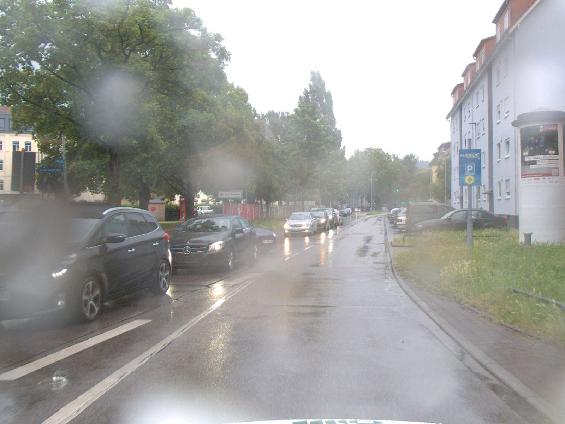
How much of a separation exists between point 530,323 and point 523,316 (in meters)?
0.26

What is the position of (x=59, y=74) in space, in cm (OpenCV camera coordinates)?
(-643, -379, 1673)

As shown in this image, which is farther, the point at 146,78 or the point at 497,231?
the point at 497,231

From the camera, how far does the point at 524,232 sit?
16.8m

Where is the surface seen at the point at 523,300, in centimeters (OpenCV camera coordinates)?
(335, 117, 779)

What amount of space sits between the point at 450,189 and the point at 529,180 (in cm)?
6214

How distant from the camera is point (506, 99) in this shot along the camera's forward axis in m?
39.1

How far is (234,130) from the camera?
36.5m

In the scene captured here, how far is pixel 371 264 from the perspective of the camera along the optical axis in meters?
16.9

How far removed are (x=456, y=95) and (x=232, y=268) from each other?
58480mm

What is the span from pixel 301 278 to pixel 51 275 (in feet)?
20.9

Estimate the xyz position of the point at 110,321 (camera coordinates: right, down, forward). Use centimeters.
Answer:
(-251, 153, 846)

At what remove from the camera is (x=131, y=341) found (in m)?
6.89

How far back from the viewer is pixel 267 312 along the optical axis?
28.9 feet

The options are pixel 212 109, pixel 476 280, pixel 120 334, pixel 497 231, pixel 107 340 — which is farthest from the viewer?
pixel 212 109

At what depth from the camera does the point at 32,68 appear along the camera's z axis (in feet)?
57.3

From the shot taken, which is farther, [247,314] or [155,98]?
[155,98]

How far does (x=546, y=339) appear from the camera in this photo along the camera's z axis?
21.5ft

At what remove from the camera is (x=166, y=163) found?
3128 centimetres

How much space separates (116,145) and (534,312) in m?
14.4

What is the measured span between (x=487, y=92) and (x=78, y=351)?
46023mm

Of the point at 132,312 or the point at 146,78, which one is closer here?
the point at 132,312

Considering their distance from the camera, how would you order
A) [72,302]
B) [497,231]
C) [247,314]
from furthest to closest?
1. [497,231]
2. [247,314]
3. [72,302]
